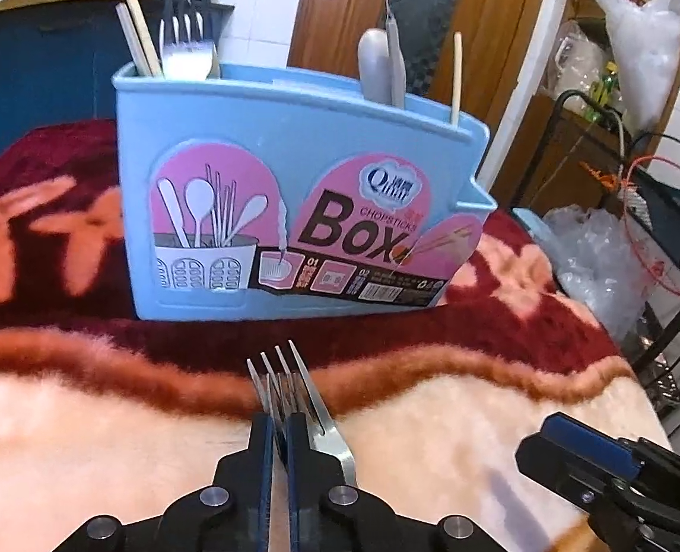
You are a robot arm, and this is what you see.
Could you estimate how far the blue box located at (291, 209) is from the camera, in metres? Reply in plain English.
From the lens, the blue box located at (291, 209) is about 0.142 m away.
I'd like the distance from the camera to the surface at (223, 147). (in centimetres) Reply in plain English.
From where the picture was taken, the surface at (223, 147) is about 11.7 cm away.
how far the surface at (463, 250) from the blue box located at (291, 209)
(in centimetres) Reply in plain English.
A straight line from the surface at (463, 250) to the blue box located at (291, 209) would be 10.5 cm long.
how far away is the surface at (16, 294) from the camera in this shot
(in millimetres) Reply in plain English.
Measured from the camera, the surface at (16, 294) is 140 mm away.
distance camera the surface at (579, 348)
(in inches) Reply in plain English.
The surface at (579, 348) has a depth from the camera of 9.6 in.
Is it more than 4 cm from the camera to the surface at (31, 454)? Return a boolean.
True
